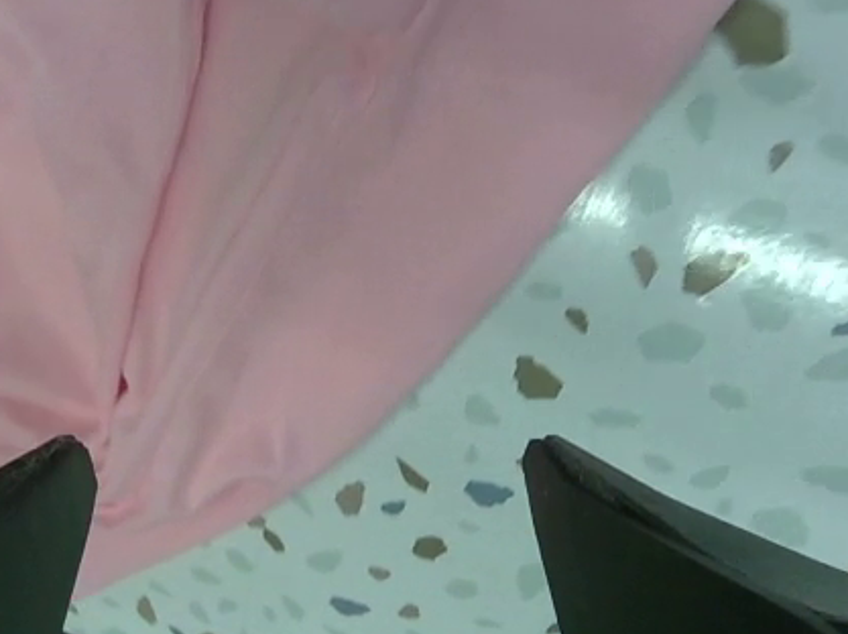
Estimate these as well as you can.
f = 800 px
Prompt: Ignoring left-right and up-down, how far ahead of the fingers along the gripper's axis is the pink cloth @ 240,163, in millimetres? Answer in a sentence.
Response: Moving straight along its axis, the tool tip reaches the level of the pink cloth @ 240,163 after 152mm.

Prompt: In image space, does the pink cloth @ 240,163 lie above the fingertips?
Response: Yes.

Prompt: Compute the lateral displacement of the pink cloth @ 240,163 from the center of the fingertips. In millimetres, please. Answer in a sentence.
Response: The arm's lateral step to align the jaws with the pink cloth @ 240,163 is 25mm left.

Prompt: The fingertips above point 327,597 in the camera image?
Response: Yes.

